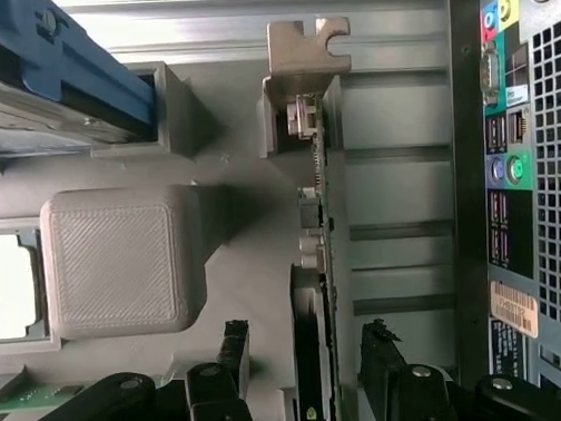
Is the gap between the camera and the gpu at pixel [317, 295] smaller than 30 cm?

Yes

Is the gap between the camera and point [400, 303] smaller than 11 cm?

No

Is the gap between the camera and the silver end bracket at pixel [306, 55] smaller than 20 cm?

Yes

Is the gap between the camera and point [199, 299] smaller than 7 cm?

No

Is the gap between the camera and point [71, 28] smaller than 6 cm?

No

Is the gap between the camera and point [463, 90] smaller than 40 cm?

Yes

